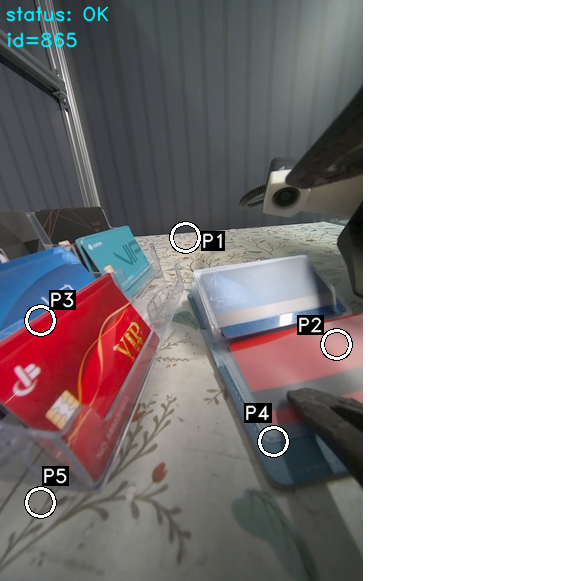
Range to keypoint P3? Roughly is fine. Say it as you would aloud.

nine centimetres

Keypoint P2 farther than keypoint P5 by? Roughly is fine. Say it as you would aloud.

four centimetres

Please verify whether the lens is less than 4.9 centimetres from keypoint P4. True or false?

false

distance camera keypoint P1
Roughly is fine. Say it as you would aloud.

sixty-two centimetres

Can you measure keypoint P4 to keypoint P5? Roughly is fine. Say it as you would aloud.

eight centimetres

